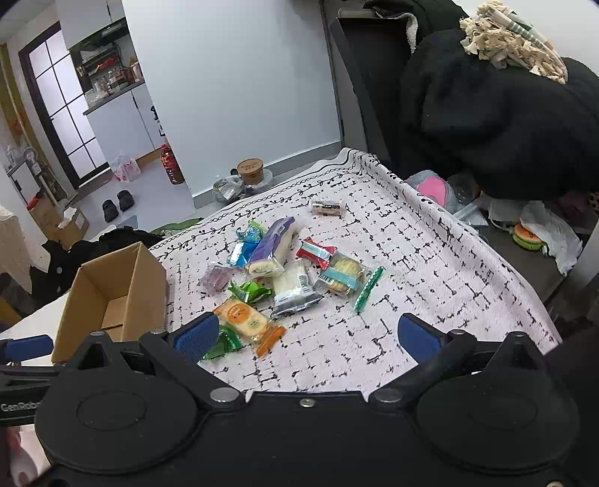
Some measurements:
Estimate how far from the lens point (x=346, y=410) is. Reply in plain English. Somewhere near 5.2 centimetres.
If I'm looking through this camera, how far away is the box at (x=112, y=296)? Reply in plain English. About 41.8 centimetres from the camera.
Of the biscuit pack at (x=249, y=322) and point (x=193, y=230), which one is farther from the camera? Reply in plain English. The farther one is point (x=193, y=230).
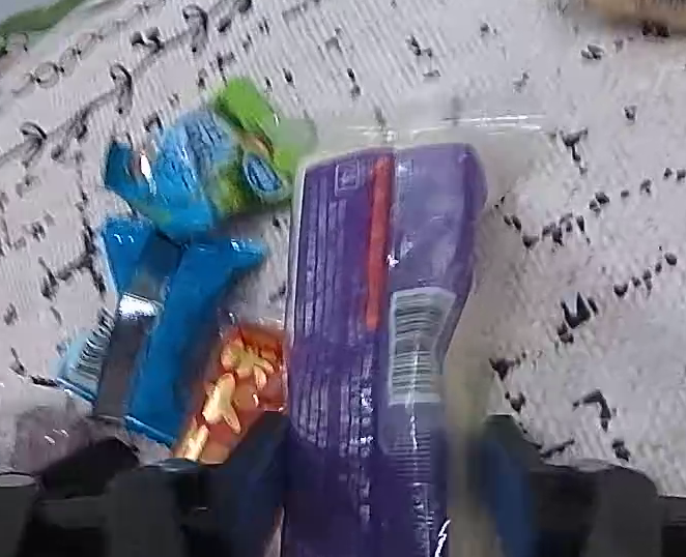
Estimate how far from the lens point (x=669, y=545) is. Reply in plain English. Somewhere near 8.2 centimetres.
If I'm looking through this camera, how far away is the long purple packet at (x=375, y=309)? Reply in plain English. About 13.5 centimetres from the camera.
Of point (x=421, y=201) and point (x=225, y=312), which one is farther from the camera? Reply in plain English. The farther one is point (x=225, y=312).
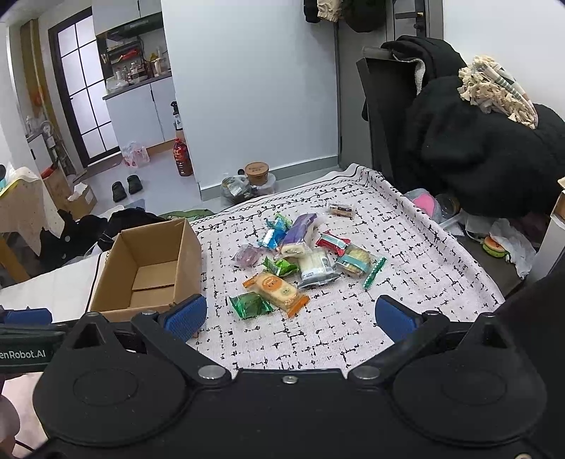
Estimate how far from the lens the patterned cloth at (x=317, y=339) is. Reply in plain English. Somewhere near 33.5 centimetres.
If I'm looking through this camera, how far away is the orange cracker pack at (x=277, y=291)? Reply in plain English. About 38.9 centimetres from the camera.
Of the green foil packet at (x=249, y=305) and the purple bar at (x=298, y=232), which one is farther from the camera? Reply in plain English. The farther one is the purple bar.
